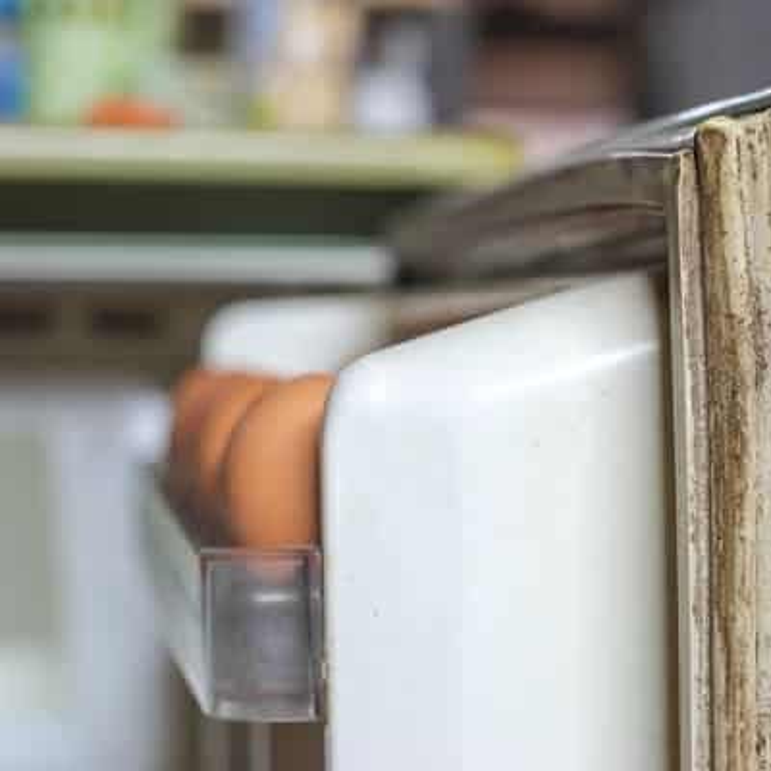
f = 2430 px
Report the point-to-point distance between the transparent plastic bin @ column 238, row 619 and the brown egg @ column 278, row 467. In centimetres, please. Tell me briefly.
4.3 cm or so.
